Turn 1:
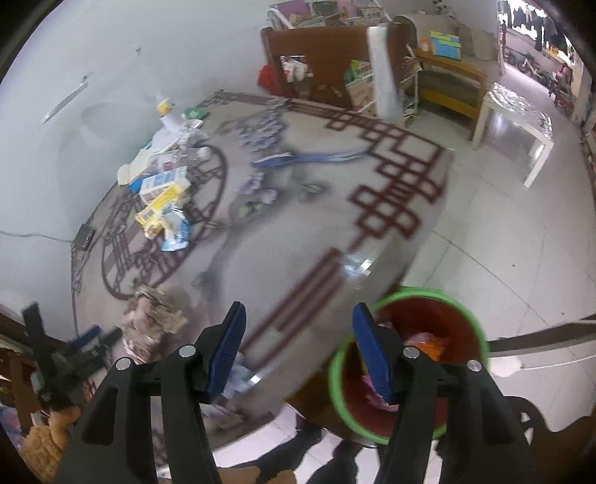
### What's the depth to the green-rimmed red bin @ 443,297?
That's 293 millimetres.

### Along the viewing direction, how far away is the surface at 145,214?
Maybe 383 millimetres.

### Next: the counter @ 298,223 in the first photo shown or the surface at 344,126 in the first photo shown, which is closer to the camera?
Looks like the counter @ 298,223 in the first photo shown.

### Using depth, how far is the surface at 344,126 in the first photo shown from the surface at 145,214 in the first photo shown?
The distance is about 433 millimetres.

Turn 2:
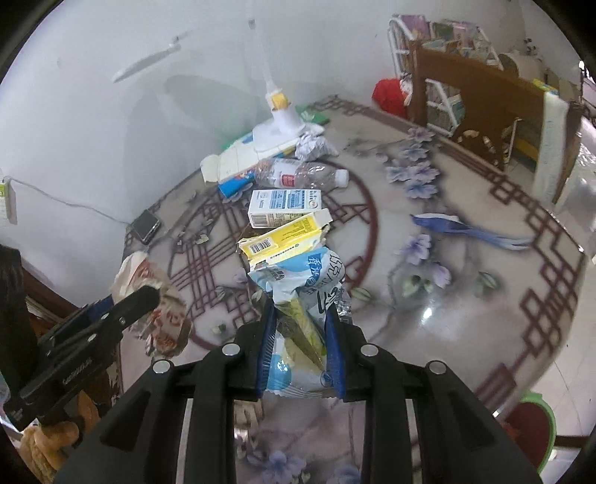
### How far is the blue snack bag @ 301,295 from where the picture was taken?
I'd estimate 112 millimetres.

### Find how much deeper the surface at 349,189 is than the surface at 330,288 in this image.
Just about 267 millimetres.

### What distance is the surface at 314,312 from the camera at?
I'd estimate 112 millimetres.

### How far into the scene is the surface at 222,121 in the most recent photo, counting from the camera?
About 623 millimetres from the camera.

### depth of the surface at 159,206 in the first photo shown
Roughly 386 millimetres from the viewpoint.

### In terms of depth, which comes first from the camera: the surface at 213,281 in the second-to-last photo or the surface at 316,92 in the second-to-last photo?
The surface at 213,281 in the second-to-last photo sits closer.

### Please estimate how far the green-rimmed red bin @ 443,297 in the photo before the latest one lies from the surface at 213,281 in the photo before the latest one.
Close to 345 millimetres.

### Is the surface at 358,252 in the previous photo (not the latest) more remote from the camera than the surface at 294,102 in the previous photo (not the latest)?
No.

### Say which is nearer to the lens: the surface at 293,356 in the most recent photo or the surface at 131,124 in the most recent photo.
It looks like the surface at 293,356 in the most recent photo is nearer.

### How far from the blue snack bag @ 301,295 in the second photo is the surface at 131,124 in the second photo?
That's roughly 745 millimetres.

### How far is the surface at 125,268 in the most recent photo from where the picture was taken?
It's about 151 millimetres away.

